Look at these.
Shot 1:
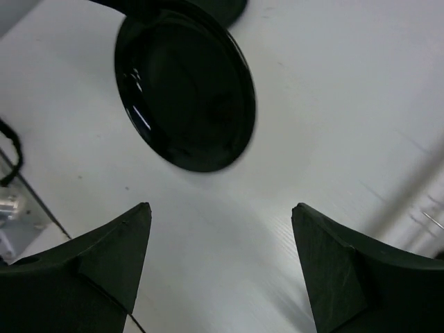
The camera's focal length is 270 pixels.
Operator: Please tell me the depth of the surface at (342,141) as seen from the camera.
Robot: Roughly 386 mm from the viewpoint.
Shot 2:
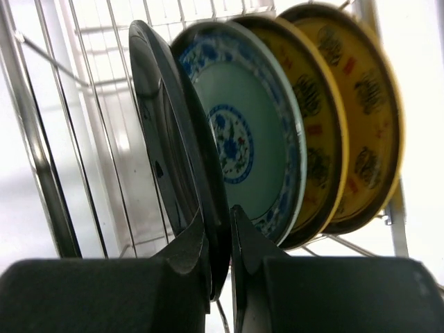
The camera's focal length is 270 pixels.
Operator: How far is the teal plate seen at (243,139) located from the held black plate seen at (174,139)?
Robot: 55 mm
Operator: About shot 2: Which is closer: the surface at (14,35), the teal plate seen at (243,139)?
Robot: Should be the surface at (14,35).
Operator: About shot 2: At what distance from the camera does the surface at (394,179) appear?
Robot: Around 133 mm.
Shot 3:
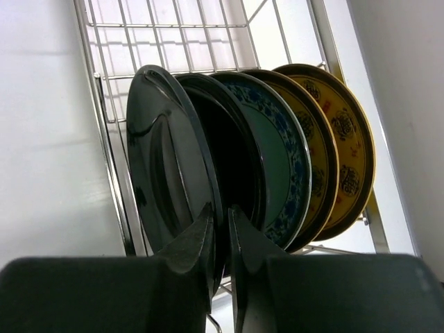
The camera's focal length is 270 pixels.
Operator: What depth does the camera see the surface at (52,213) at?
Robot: Roughly 244 mm from the viewpoint.
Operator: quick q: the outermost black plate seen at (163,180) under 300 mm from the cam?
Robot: Yep
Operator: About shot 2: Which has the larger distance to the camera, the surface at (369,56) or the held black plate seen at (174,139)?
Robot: The held black plate seen at (174,139), by depth.
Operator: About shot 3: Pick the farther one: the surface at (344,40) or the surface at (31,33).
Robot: I think the surface at (344,40).
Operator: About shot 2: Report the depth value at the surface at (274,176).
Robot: About 154 mm from the camera.
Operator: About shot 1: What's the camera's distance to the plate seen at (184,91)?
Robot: Roughly 249 mm.
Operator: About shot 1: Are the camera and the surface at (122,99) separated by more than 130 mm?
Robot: Yep
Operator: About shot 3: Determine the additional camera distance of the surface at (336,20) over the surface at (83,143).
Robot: Around 164 mm, I think.
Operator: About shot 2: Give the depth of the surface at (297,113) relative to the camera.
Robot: About 126 mm from the camera.
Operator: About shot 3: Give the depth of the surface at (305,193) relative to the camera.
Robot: It's about 173 mm away.
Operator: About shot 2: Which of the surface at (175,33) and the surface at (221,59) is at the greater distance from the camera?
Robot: I think the surface at (175,33).
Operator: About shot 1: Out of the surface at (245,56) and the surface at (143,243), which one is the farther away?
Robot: The surface at (245,56) is further away.
